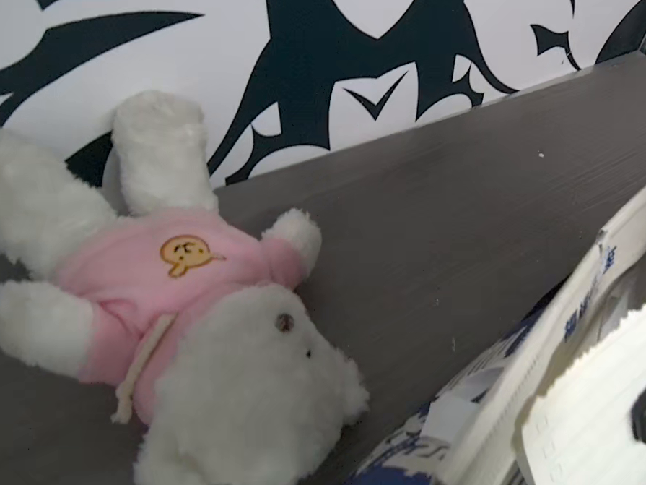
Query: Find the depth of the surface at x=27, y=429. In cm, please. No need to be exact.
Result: 40 centimeters
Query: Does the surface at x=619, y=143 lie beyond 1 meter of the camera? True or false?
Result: False
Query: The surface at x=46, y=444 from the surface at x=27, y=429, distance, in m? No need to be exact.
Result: 0.02 meters
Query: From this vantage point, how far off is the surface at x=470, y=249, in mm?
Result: 488 millimeters
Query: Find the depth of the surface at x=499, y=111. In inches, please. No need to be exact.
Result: 25 inches
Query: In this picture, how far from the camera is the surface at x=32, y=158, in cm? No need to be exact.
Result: 40 centimeters
